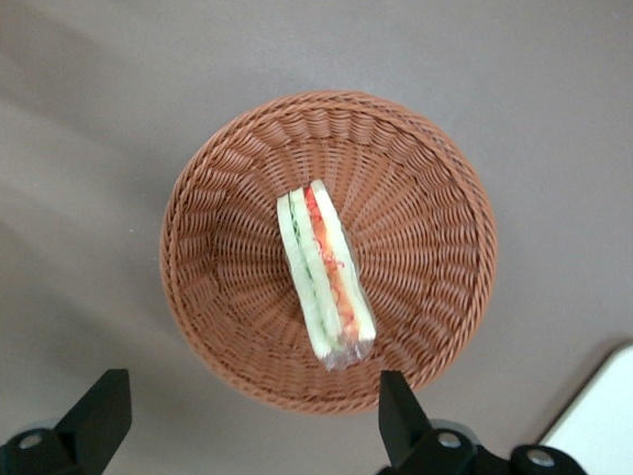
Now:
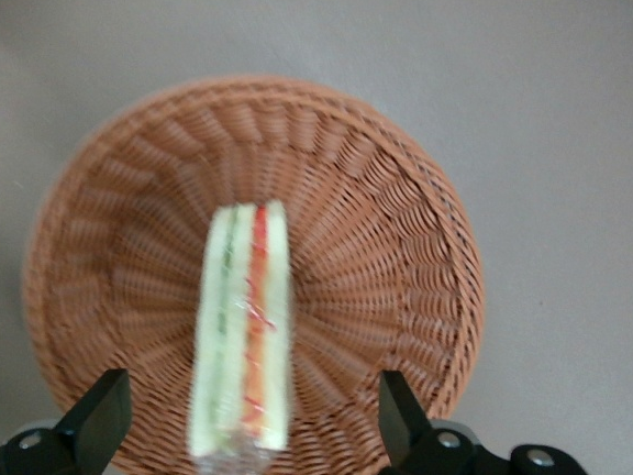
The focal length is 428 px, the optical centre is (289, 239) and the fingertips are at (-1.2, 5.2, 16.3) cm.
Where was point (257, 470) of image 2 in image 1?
[363, 356]
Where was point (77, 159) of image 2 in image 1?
[174, 197]
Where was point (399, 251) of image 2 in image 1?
[417, 187]
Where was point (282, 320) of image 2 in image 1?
[348, 257]
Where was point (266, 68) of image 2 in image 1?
[277, 88]
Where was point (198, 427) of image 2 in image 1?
[316, 339]
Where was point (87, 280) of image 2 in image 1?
[202, 281]
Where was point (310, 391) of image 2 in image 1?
[384, 312]
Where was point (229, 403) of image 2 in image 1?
[331, 319]
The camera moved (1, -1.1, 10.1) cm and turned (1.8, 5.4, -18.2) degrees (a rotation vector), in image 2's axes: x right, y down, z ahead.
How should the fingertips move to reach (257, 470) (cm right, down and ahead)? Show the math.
In image 1: (363, 356)
Lens distortion: small
Without the rotation = (363, 356) rotated by (-1.8, -5.4, 18.2) degrees = (281, 380)
Disparity in y = 380 - 470 = -90 px
Pixels from centre = 380 - 239 = 141 px
Depth = (focal length · move down - pixels from centre · move ahead) / disparity = (428 · (-1.1) - 141 · 10.1) / (-90) = (-470.8 - 1424.1) / (-90) = -1894.9 / (-90) = 21.1 cm
Right of the camera = (x - centre x) · depth / focal length = (257 - 289) · 21.1 / 428 = -1.6 cm
Down from the camera = (y - centre y) · depth / focal length = (470 - 239) · 21.1 / 428 = 11.4 cm
From the fingertips = (right, down, depth) - fingertips = (-1.6, 11.4, 21.1) - (-1.2, 5.2, 16.3) = (-0.4, 6.2, 4.8) cm
Between the fingers? no
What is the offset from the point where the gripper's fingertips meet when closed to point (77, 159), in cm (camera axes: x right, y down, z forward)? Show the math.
In image 1: (174, 197)
Lens distortion: small
Without the rotation = (174, 197) rotated by (-1.8, -5.4, 18.2) degrees = (148, 168)
Disparity in x = 148 - 77 = 71 px
Pixels from centre = 148 - 289 = -141 px
Depth = (focal length · move right - pixels from centre · move ahead) / disparity = (428 · 1 - (-141) · 10.1) / 71 = (428 - (-1424.1)) / 71 = 1852.1 / 71 = 26.1 cm
Right of the camera ≈ -13.1 cm
Down from the camera ≈ -4.9 cm
From the fingertips = (right, down, depth) - fingertips = (-13.1, -4.9, 26.1) - (-1.2, 5.2, 16.3) = (-11.9, -10.1, 9.8) cm
Between the fingers? no
